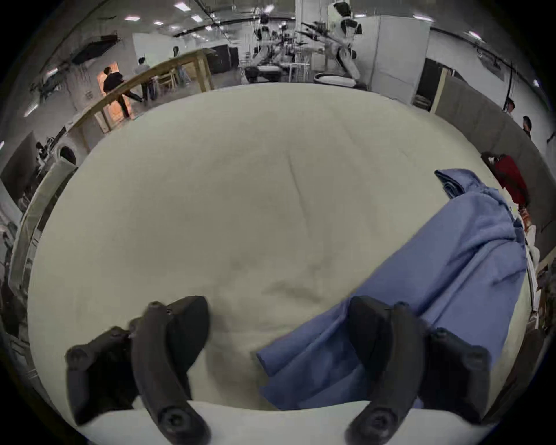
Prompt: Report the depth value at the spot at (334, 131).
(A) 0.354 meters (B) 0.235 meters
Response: B

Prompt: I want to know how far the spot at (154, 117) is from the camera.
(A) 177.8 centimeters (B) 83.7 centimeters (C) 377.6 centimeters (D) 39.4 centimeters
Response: D

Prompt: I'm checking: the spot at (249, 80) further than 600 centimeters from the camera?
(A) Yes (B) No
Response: B

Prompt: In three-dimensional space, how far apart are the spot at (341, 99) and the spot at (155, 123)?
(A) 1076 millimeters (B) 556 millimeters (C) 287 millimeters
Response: B

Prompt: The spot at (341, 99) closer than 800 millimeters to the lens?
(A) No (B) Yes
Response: B

